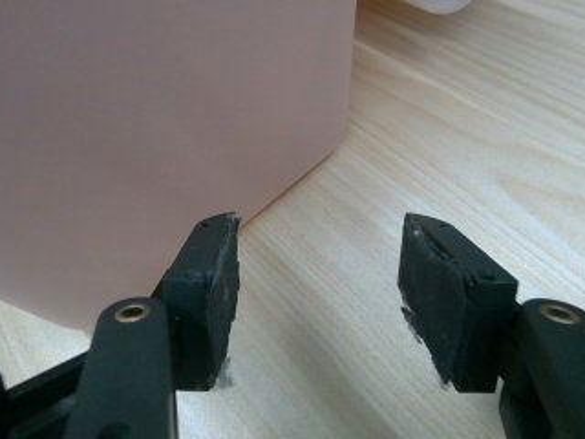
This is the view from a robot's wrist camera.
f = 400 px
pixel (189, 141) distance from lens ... 11.8 centimetres
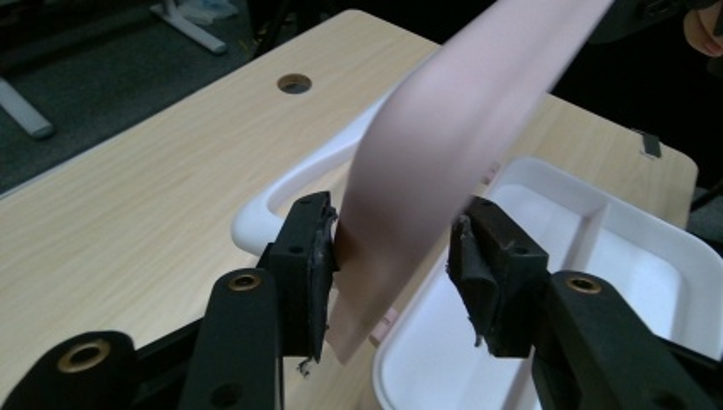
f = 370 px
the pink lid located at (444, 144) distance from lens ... 7.6 centimetres
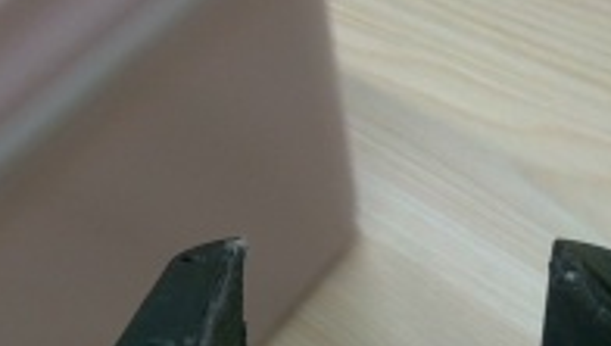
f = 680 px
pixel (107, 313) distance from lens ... 15.9 centimetres
